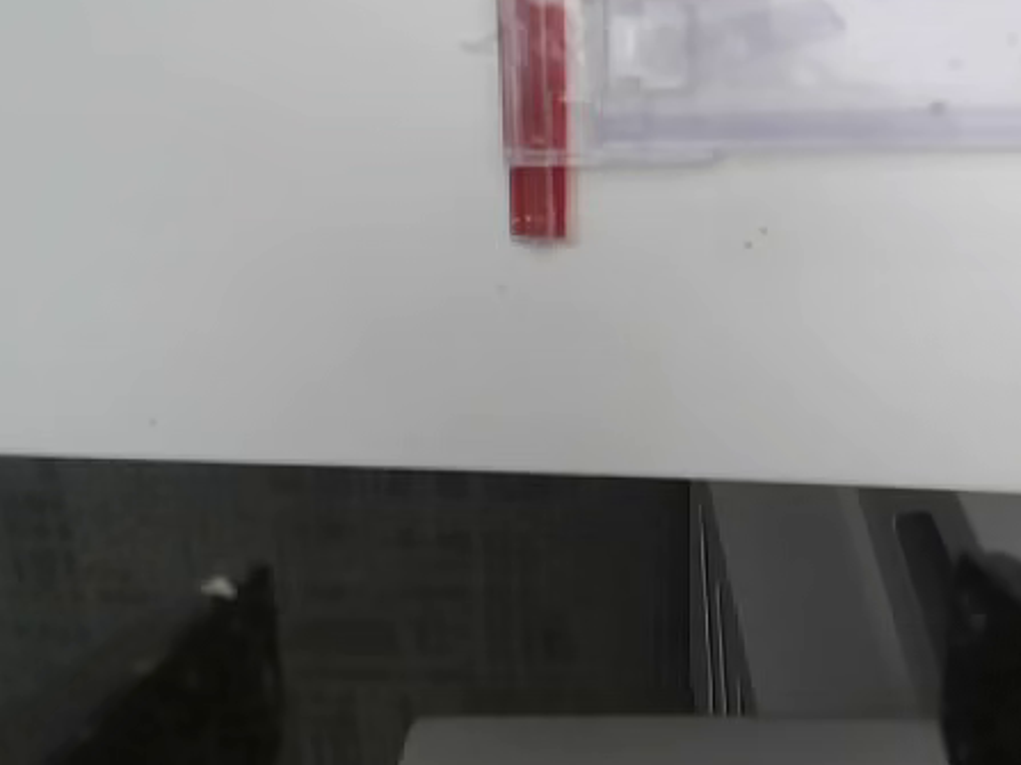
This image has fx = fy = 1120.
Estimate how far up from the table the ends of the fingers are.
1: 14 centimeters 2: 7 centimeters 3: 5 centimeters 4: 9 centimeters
4: 9 centimeters
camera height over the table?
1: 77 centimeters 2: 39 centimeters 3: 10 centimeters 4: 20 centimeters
4: 20 centimeters
